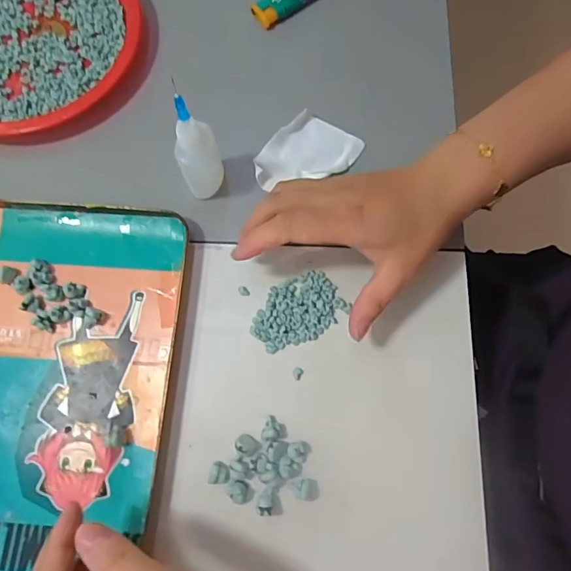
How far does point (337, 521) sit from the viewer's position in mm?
265

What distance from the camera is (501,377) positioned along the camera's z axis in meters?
0.322

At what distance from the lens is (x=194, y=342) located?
0.292m

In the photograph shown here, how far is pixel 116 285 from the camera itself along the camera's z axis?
304 mm

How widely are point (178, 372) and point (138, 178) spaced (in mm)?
224

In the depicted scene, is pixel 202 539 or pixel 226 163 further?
pixel 226 163

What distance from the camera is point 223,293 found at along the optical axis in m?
0.302

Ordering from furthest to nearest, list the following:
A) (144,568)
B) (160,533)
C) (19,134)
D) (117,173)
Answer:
(117,173) → (19,134) → (160,533) → (144,568)

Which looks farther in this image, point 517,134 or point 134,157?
point 134,157

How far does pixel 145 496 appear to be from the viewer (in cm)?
26.5

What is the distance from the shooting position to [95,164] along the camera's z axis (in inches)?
16.09

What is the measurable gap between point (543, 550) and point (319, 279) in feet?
0.737

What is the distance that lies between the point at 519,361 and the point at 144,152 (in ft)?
1.215

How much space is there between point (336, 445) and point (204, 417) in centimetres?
8.6

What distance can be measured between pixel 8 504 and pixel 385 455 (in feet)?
0.763

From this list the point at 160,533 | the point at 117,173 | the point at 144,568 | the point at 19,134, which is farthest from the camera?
the point at 117,173

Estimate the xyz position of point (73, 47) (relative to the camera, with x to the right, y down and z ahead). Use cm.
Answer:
(-16.9, -19.0, 35.3)

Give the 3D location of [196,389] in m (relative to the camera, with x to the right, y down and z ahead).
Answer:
(-0.057, 0.066, 0.284)

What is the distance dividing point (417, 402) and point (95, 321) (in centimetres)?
21.7

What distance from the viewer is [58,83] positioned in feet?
1.126

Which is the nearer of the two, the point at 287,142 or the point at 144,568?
the point at 144,568

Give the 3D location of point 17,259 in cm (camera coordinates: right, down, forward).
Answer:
(-18.7, -1.8, 30.9)

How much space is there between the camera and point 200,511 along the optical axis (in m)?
0.264
